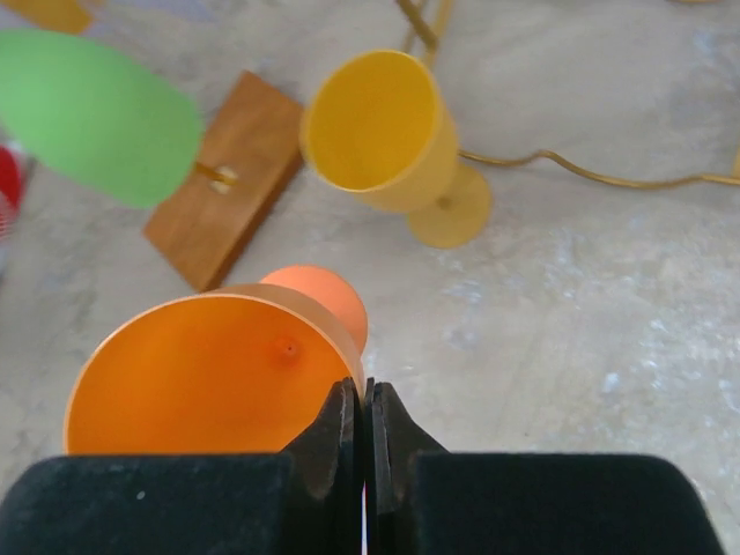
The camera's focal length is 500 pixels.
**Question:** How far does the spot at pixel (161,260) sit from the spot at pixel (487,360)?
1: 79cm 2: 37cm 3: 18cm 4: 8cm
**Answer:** 2: 37cm

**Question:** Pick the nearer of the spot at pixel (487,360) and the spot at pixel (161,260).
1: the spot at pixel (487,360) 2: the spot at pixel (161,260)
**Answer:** 1: the spot at pixel (487,360)

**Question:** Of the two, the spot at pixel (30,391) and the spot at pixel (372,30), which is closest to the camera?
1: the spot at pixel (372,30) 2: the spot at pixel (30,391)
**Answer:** 1: the spot at pixel (372,30)

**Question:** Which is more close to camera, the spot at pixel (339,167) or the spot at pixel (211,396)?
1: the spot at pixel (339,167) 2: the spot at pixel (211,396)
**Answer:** 2: the spot at pixel (211,396)

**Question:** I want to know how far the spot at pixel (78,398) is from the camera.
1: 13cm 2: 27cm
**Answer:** 1: 13cm

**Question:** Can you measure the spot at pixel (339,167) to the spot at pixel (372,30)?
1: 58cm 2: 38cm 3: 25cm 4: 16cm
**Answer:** 3: 25cm

